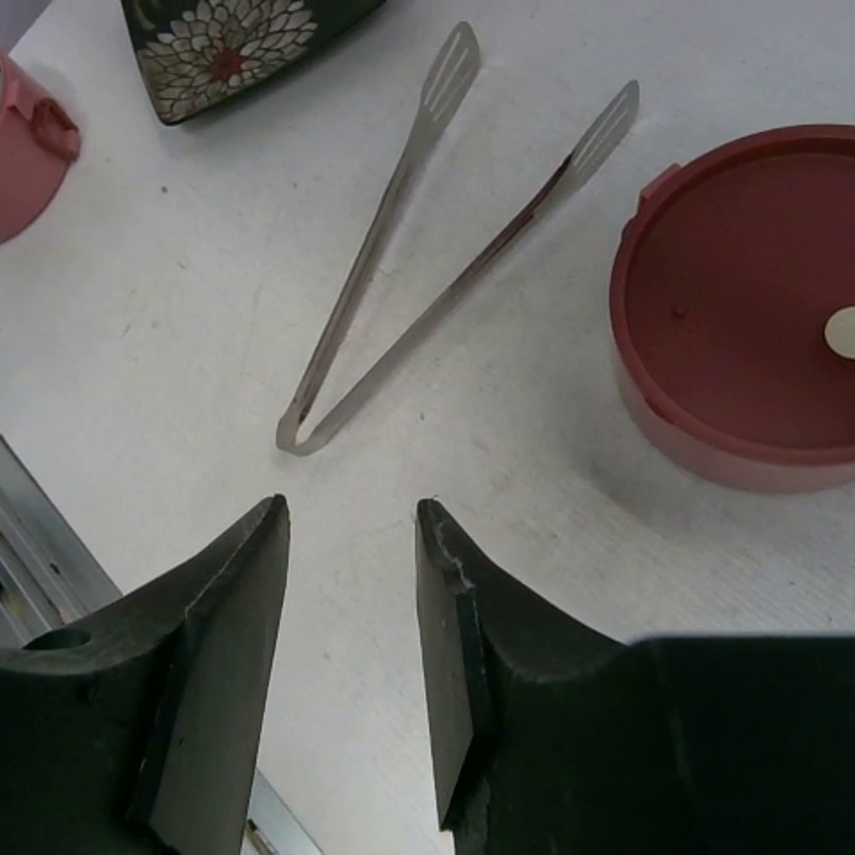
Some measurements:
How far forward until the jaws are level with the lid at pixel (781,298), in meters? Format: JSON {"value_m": 0.144}
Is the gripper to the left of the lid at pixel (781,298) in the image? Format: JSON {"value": true}
